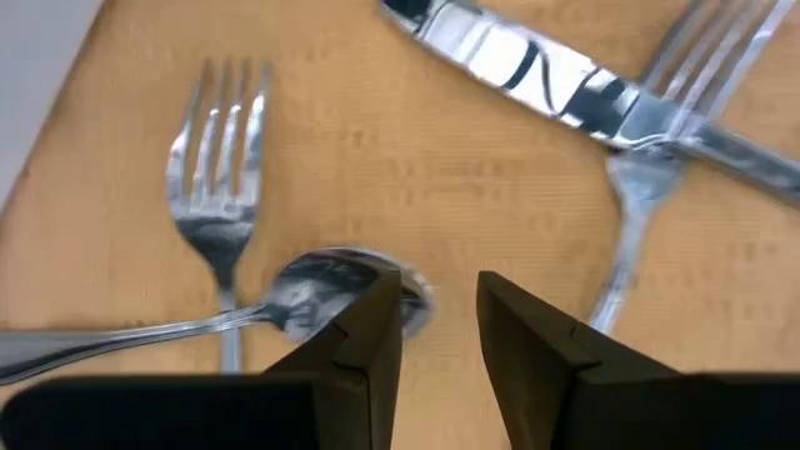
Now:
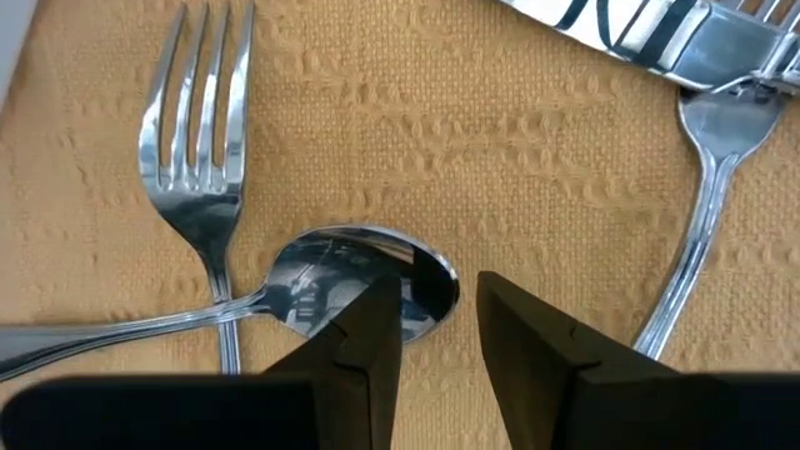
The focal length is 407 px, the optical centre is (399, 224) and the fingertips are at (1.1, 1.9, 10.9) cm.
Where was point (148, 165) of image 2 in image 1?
[172, 190]
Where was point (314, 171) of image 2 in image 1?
[314, 201]
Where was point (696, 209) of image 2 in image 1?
[624, 241]
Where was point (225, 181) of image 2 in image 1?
[241, 206]
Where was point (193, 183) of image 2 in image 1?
[211, 206]
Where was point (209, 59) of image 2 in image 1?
[229, 103]
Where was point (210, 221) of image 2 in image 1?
[225, 240]
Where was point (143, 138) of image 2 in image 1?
[169, 166]
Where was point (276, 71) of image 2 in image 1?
[285, 117]
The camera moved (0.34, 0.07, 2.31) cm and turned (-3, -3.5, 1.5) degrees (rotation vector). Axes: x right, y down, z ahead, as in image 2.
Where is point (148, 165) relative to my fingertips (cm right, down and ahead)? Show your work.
In image 1: (172, 190)
Lens distortion: small
Without the rotation = (172, 190) rotated by (3, 3.5, -1.5) degrees = (201, 175)
Parallax in x = 201 - 148 = 53 px
Pixels from centre = 201 - 399 = -198 px
Depth = (focal length × move right - pixels from centre × move ahead) / parallax = (407 × 0.34 - (-198) × 2.31) / 53 = (138.38 - (-457.38)) / 53 = 595.76 / 53 = 11.2 cm
Right of the camera = (x - centre x) × depth / focal length = (148 - 399) × 11.2 / 407 = -6.9 cm
Down from the camera = (y - centre y) × depth / focal length = (165 - 224) × 11.2 / 407 = -1.6 cm
Offset = (right, down, depth) - fingertips = (-6.9, -1.6, 11.2) - (1.1, 1.9, 10.9) = (-8.0, -3.5, 0.3) cm
Between the fingers? no
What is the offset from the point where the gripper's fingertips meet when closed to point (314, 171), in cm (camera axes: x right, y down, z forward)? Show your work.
In image 1: (314, 201)
Lens distortion: small
Without the rotation = (314, 201) rotated by (3, 3.5, -1.5) degrees = (339, 182)
Parallax in x = 339 - 314 = 25 px
Pixels from centre = 339 - 399 = -60 px
Depth = (focal length × move right - pixels from centre × move ahead) / parallax = (407 × 0.34 - (-60) × 2.31) / 25 = (138.38 - (-138.6)) / 25 = 276.98 / 25 = 11.1 cm
Right of the camera = (x - centre x) × depth / focal length = (314 - 399) × 11.1 / 407 = -2.3 cm
Down from the camera = (y - centre y) × depth / focal length = (171 - 224) × 11.1 / 407 = -1.4 cm
Offset = (right, down, depth) - fingertips = (-2.3, -1.4, 11.1) - (1.1, 1.9, 10.9) = (-3.4, -3.3, 0.2) cm
Between the fingers? no
